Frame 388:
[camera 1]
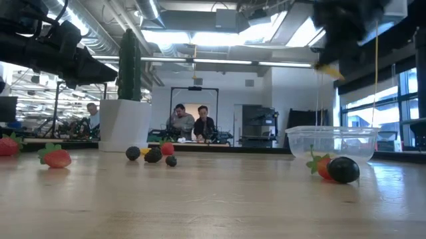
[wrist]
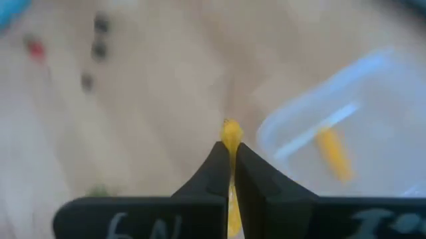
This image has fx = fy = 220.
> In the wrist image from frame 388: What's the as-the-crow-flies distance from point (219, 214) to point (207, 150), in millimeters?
261
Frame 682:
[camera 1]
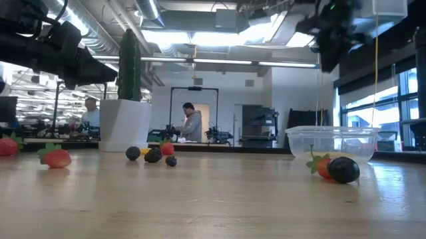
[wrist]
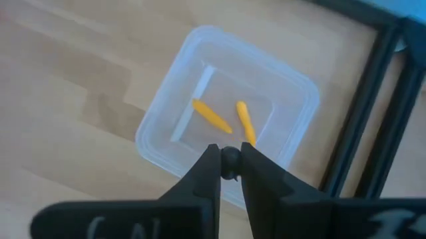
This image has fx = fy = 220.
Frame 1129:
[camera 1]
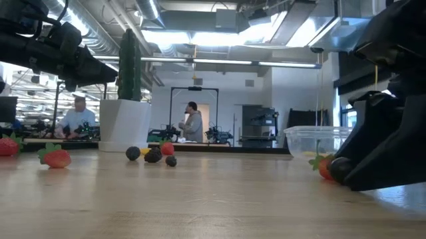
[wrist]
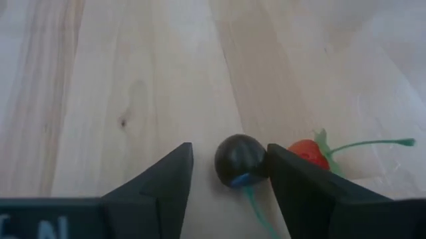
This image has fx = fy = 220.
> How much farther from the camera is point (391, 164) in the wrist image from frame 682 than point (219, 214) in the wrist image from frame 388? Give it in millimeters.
251
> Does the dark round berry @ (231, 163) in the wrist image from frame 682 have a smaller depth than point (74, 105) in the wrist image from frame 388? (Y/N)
Y
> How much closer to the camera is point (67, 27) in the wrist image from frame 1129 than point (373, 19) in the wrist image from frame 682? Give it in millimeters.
167
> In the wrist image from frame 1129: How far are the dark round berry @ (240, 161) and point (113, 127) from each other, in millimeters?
68
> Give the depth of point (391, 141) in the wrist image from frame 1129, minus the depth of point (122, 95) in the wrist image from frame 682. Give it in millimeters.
-175
